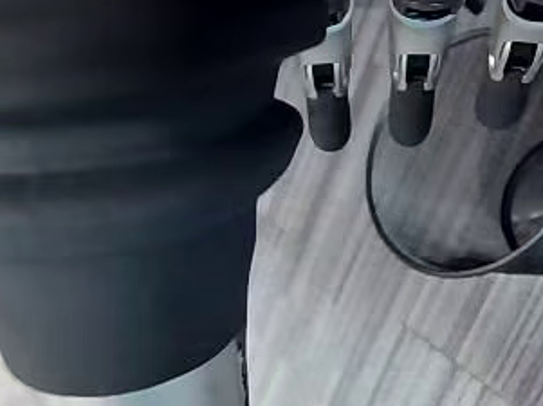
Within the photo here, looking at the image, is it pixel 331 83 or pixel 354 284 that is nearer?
pixel 331 83

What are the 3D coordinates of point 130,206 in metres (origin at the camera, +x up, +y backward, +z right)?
(-0.001, -0.075, -0.019)

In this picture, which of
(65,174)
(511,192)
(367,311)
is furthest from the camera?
(367,311)

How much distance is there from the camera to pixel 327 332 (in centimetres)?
88.0

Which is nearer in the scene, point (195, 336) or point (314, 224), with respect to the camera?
point (195, 336)

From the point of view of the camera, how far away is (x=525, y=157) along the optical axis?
0.58 m

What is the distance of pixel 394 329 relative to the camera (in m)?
0.78

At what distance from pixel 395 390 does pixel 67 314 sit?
2.436 ft

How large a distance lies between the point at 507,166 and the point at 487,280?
16.0 cm

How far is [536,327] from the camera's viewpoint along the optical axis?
2.011 ft

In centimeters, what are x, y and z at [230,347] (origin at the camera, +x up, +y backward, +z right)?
(-2.7, -10.1, -0.8)

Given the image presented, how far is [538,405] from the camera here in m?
0.59

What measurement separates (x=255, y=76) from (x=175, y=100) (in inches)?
0.44

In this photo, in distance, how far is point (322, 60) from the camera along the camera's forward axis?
7.17 inches

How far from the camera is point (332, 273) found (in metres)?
0.89

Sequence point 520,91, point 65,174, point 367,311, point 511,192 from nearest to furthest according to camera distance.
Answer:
point 65,174 → point 520,91 → point 511,192 → point 367,311

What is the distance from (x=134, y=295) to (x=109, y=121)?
2.7cm

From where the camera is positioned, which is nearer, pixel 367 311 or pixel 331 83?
pixel 331 83

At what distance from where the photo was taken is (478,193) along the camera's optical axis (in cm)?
61.4

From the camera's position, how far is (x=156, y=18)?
64mm

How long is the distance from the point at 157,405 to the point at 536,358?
24.63 inches

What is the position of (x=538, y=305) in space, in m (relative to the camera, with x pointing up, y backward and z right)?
(-0.122, -0.616, 0.317)
